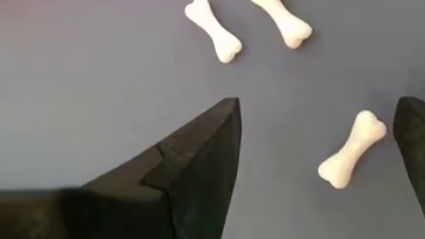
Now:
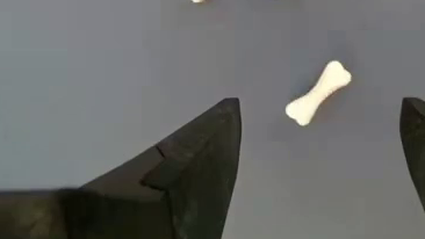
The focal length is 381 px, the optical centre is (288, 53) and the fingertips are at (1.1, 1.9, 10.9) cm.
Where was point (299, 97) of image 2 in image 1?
[332, 155]
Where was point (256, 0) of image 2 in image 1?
[281, 54]
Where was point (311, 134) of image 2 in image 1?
[350, 196]
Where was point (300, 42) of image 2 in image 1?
[327, 93]
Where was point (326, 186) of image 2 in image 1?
out of view
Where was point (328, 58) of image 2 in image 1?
[357, 109]
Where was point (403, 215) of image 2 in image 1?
out of view
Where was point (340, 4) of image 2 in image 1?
[365, 45]
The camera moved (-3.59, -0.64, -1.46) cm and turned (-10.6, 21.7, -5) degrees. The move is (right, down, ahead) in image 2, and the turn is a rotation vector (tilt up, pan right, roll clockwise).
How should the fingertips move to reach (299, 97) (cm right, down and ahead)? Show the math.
Same point in image 1: (332, 155)
Lens distortion: small
Corrected for the turn = (332, 155) rotated by (10.6, -21.7, 5) degrees = (180, 81)
Parallax in x = 180 - 299 = -119 px
Pixels from centre = 180 - 288 = -108 px
Depth = (focal length × move right - pixels from centre × move ahead) / parallax = (381 × (-3.59) - (-108) × (-1.46)) / (-119) = (-1367.79 - 157.68) / (-119) = -1525.47 / (-119) = 12.8 cm
Right of the camera = (x - centre x) × depth / focal length = (299 - 288) × 12.8 / 381 = 0.4 cm
Down from the camera = (y - centre y) × depth / focal length = (97 - 53) × 12.8 / 381 = 1.5 cm
Offset = (right, down, depth) - fingertips = (0.4, 1.5, 12.8) - (1.1, 1.9, 10.9) = (-0.7, -0.4, 1.9) cm
Between the fingers? no
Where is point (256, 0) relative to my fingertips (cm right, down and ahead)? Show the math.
Same point in image 1: (281, 54)
Lens distortion: small
Corrected for the turn = (281, 54) rotated by (10.6, -21.7, 5) degrees = (130, -29)
Parallax in x = 130 - 256 = -126 px
Pixels from centre = 130 - 288 = -158 px
Depth = (focal length × move right - pixels from centre × move ahead) / parallax = (381 × (-3.59) - (-158) × (-1.46)) / (-126) = (-1367.79 - 230.68) / (-126) = -1598.47 / (-126) = 12.7 cm
Right of the camera = (x - centre x) × depth / focal length = (256 - 288) × 12.7 / 381 = -1.1 cm
Down from the camera = (y - centre y) × depth / focal length = (0 - 53) × 12.7 / 381 = -1.8 cm
Offset = (right, down, depth) - fingertips = (-1.1, -1.8, 12.7) - (1.1, 1.9, 10.9) = (-2.2, -3.7, 1.8) cm
Between the fingers? no
